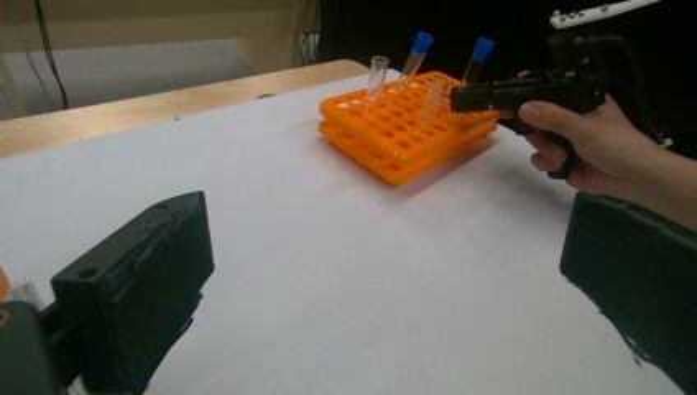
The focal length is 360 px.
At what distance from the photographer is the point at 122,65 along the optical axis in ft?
6.067

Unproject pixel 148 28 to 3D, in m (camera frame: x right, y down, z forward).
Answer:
(-0.763, -0.647, 1.356)

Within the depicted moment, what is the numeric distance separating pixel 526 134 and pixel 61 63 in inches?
86.06

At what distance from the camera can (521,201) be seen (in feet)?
1.301

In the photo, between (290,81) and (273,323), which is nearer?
(273,323)

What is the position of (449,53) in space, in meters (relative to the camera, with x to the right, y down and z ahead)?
(0.335, -0.476, 1.174)

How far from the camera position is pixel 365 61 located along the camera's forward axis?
147.4 cm

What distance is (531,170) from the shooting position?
0.454 meters

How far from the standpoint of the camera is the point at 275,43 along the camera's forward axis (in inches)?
73.74

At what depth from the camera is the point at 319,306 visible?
251 millimetres

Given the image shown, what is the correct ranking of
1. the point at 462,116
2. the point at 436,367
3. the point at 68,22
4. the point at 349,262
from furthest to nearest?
1. the point at 68,22
2. the point at 462,116
3. the point at 349,262
4. the point at 436,367

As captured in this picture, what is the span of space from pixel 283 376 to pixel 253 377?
0.017 m

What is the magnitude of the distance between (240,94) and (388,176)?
276 millimetres

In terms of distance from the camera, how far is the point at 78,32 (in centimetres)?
121.3

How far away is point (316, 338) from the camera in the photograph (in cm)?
23.3

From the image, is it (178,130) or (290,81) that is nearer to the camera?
(178,130)

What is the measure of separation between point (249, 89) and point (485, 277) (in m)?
0.412
